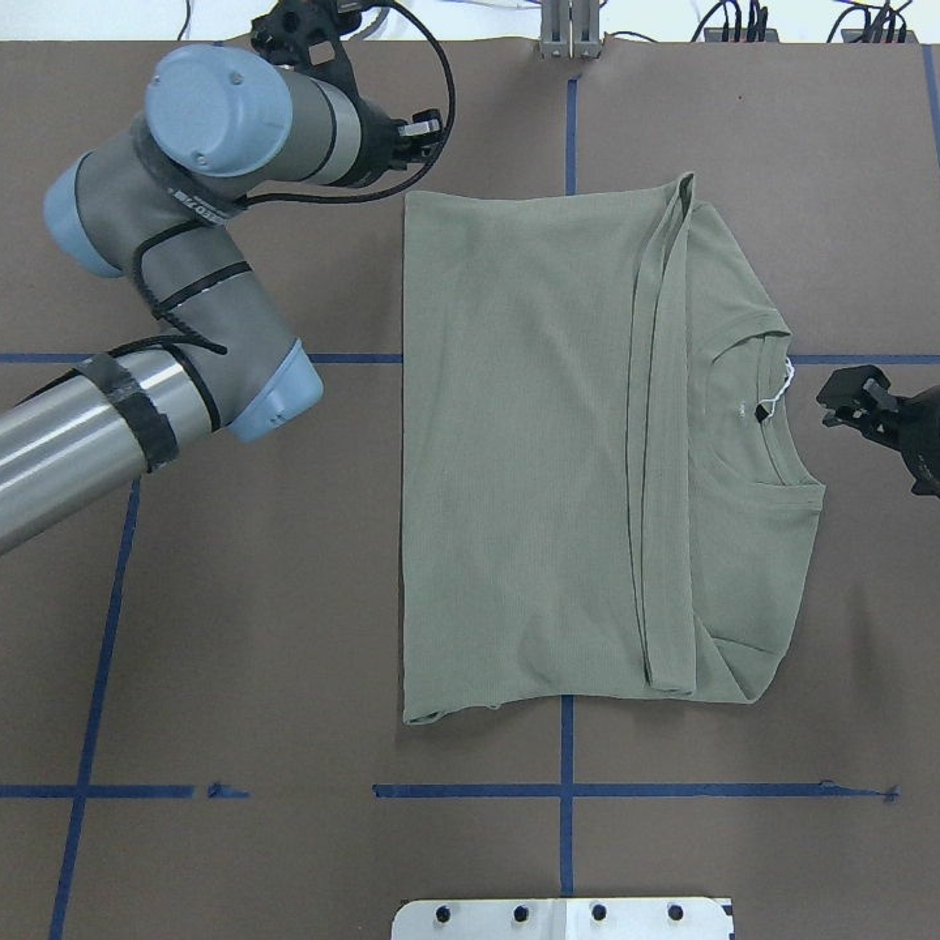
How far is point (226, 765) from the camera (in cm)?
76.1
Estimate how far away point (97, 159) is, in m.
0.603
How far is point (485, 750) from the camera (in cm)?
76.6
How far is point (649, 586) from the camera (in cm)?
80.7
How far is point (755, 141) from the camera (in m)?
0.991
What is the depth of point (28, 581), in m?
0.818
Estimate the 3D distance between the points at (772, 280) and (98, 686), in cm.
73.1
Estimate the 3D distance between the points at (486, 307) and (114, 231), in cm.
35.8
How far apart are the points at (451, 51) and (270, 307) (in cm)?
52.4
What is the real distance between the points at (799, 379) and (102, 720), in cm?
69.7
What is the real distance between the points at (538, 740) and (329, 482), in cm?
30.7
